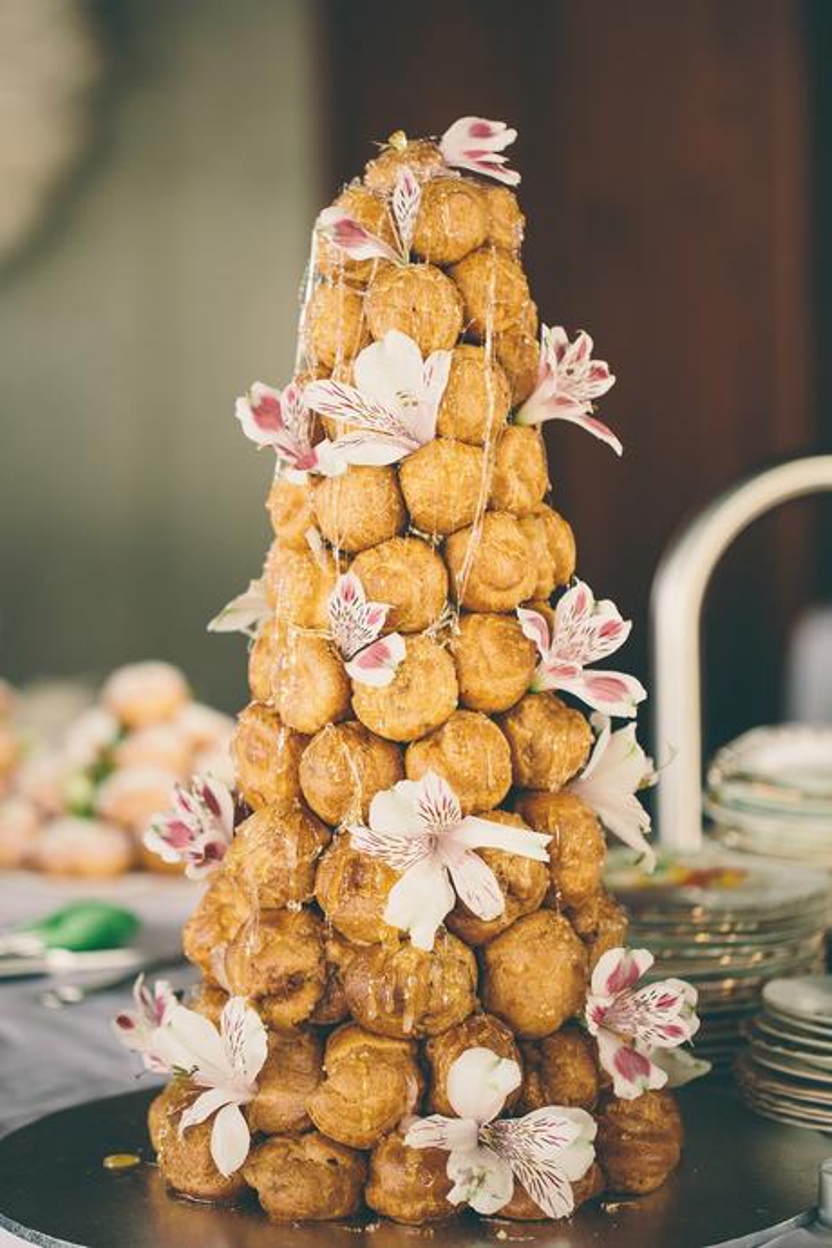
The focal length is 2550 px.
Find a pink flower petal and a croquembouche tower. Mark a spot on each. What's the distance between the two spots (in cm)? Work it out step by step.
Pink flower petal: pixel (353, 237), depth ≈ 100.0 cm
Croquembouche tower: pixel (416, 760), depth ≈ 98.7 cm
Gap in the image plane ≈ 20.6 cm
Depth gap = 100.0 - 98.7 = 1.3 cm
Total distance = √(gap in the image plane² + depth gap²) = √(20.6² + 1.3²) = 20.6 cm
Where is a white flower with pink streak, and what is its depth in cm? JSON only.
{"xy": [436, 854], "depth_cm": 97.8}
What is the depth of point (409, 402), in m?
0.991
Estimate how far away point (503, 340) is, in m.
1.032
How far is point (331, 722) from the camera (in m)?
1.006
